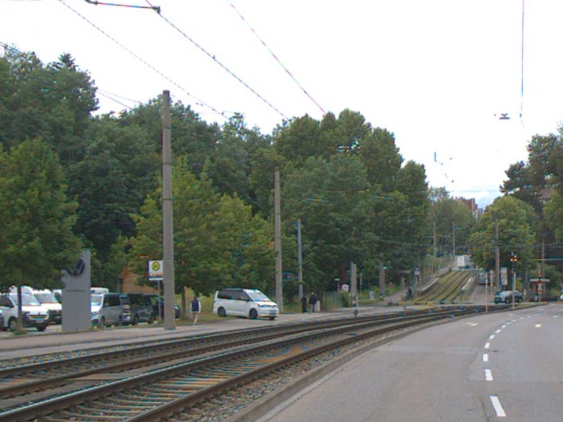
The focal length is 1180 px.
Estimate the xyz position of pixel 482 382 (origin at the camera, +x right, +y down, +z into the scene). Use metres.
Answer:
(3.53, 2.87, 20.46)

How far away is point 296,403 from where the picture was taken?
16.2 meters

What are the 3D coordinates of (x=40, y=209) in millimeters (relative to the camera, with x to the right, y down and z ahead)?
(-9935, -4, 50682)

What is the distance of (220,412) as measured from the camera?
14.8m

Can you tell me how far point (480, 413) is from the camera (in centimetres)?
1524

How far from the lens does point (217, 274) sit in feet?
240

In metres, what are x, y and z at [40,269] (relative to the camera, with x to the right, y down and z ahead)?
(-10.52, 2.52, 53.44)

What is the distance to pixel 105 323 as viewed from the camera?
57.2 metres

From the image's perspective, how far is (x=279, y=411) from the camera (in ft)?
49.1

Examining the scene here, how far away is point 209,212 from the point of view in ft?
245

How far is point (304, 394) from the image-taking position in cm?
1745

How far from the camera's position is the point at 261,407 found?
14.3 metres
